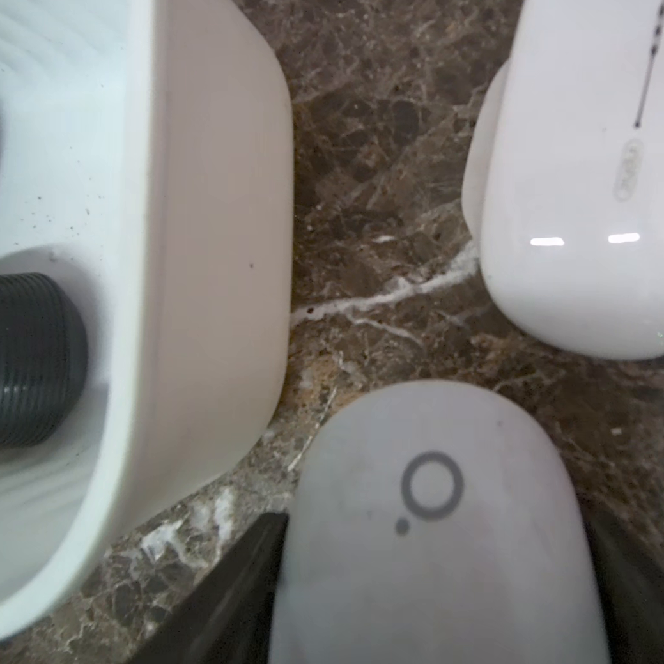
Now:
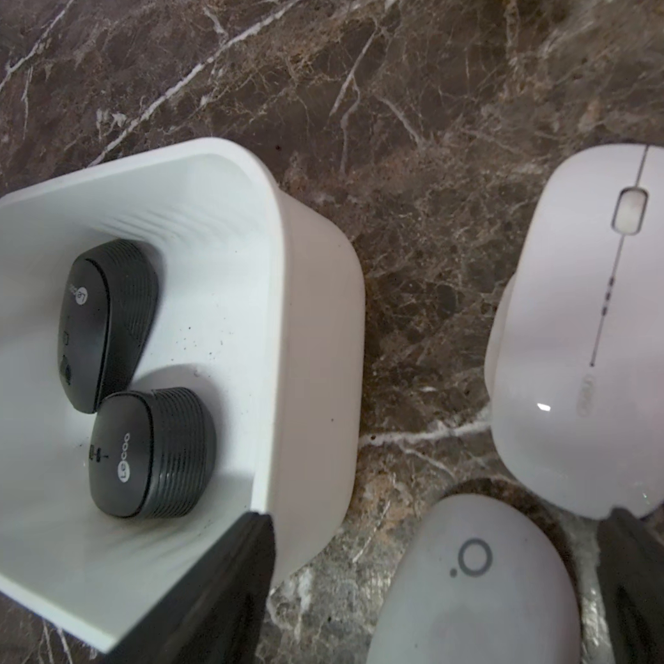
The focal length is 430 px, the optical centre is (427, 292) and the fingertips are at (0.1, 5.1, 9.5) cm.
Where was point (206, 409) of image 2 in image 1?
[68, 299]
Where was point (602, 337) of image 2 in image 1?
[651, 85]
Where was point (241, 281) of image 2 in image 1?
[111, 122]
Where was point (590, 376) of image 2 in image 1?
[635, 140]
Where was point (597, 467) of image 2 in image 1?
[637, 275]
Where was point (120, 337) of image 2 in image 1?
out of view
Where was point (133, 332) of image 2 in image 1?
out of view
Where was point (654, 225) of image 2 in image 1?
out of view
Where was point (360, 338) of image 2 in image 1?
[288, 180]
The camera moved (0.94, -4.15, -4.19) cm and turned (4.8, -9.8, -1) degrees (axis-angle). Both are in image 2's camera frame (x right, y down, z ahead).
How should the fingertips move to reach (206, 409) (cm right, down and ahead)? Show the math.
Same point in image 1: (68, 299)
Lens distortion: small, but non-square pixels can throw off triangulation
Depth by eye ≈ 22.0 cm
Right of the camera ≈ -11.4 cm
Down from the camera ≈ 5.6 cm
Offset = (right, down, depth) − fingertips = (-11.4, 5.6, 22.0) − (0.1, 5.1, 9.5) = (-11.5, 0.5, 12.5) cm
Between the fingers? no
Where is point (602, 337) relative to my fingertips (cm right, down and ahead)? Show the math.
Same point in image 1: (651, 85)
Lens distortion: small
Corrected for the turn = (651, 85) rotated by (-4.8, 9.8, 1) degrees = (747, 112)
Disparity in y = 112 − 337 = -225 px
Pixels from centre = 112 − 292 = -180 px
Depth = (focal length × move down − pixels from centre × move ahead) / disparity = (430 × (-4.15) − (-180) × (-4.19)) / (-225) = (-1784.5 − 754.2) / (-225) = -2538.7 / (-225) = 11.3 cm
Right of the camera = (x − centre x) × depth / focal length = (602 − 427) × 11.3 / 430 = 4.6 cm
Down from the camera = (y − centre y) × depth / focal length = (337 − 292) × 11.3 / 430 = 1.2 cm
Offset = (right, down, depth) − fingertips = (4.6, 1.2, 11.3) − (0.1, 5.1, 9.5) = (4.5, -3.9, 1.8) cm
Between the fingers? no
